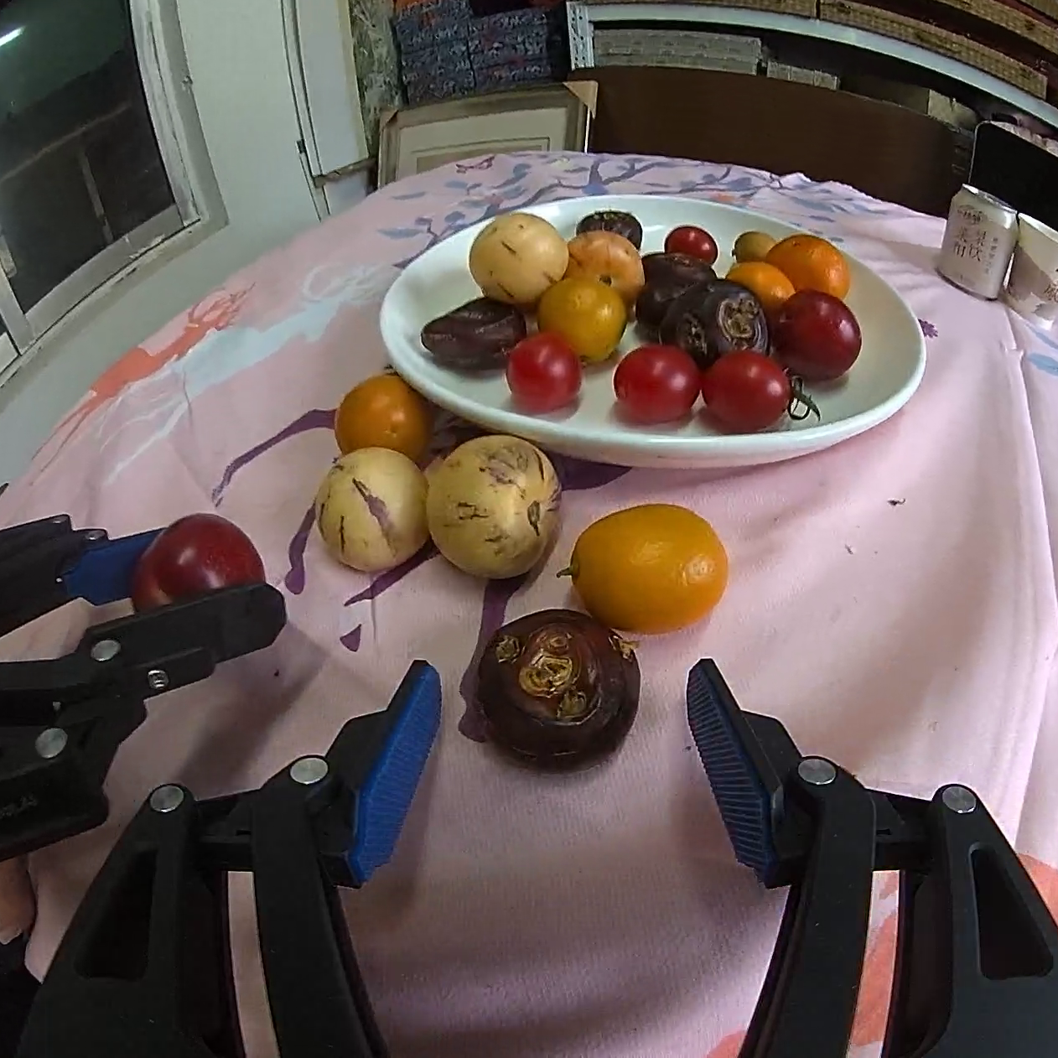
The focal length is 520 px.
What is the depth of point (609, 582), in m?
0.126
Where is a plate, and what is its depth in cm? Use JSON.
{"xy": [434, 283], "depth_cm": 24.7}
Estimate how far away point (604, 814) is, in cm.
11.2
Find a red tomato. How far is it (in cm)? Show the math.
Position in the image: (657, 382)
Endpoints: (614, 384), (700, 384)
Apparent size = 700 − 614 = 86 px
Physical size ≈ 3.0 cm
Depth = focal length × physical size / apparent size = 520 × 3.0 / 86 = 18.1 cm
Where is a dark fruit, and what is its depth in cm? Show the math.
Position in the image: (560, 681)
Endpoints: (478, 685), (638, 692)
Apparent size = √((638 − 478)² + (692 − 685)²) = 160 px
Physical size ≈ 3.8 cm
Depth = focal length × physical size / apparent size = 520 × 3.8 / 160 = 12.3 cm
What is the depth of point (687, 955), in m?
0.084
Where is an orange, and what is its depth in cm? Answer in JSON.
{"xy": [802, 257], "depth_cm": 20.7}
